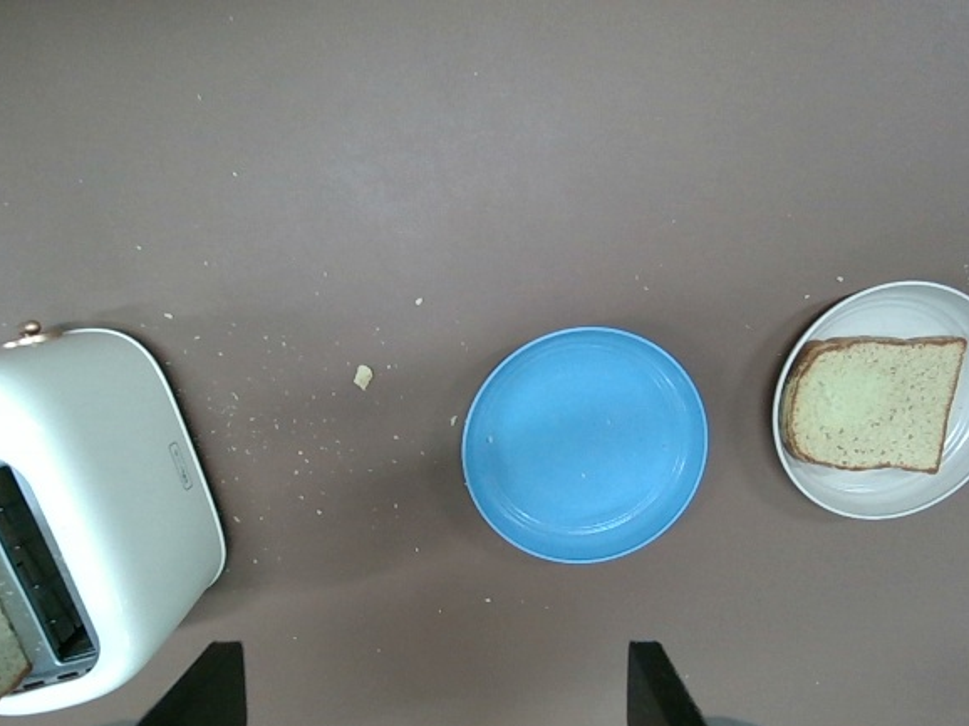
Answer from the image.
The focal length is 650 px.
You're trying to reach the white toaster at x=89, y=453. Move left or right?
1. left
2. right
1
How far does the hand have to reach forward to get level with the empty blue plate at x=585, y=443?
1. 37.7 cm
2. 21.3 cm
1
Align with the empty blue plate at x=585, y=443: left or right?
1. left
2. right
2
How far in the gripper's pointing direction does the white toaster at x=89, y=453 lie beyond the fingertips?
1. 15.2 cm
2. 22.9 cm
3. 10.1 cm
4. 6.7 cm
2
